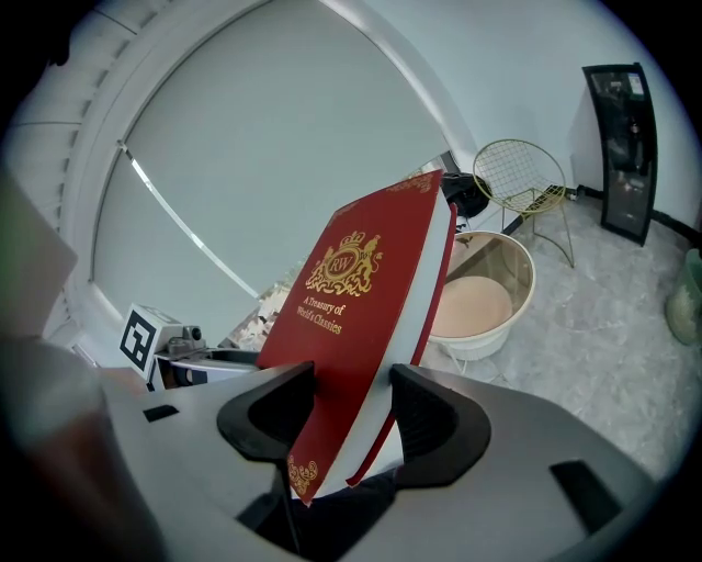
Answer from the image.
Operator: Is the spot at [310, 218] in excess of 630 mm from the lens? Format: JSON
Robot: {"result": true}
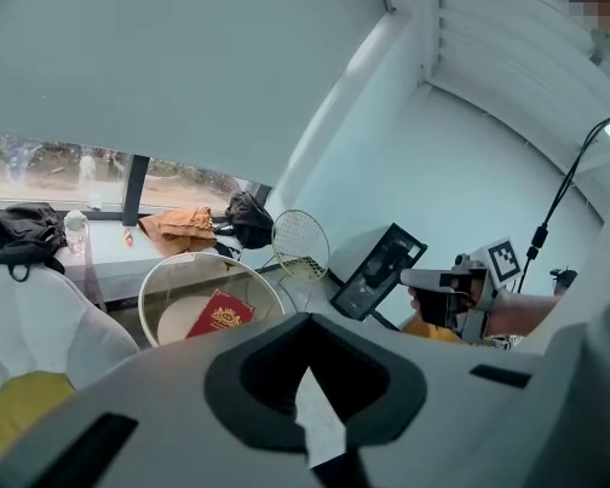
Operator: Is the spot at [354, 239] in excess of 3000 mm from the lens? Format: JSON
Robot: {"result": false}
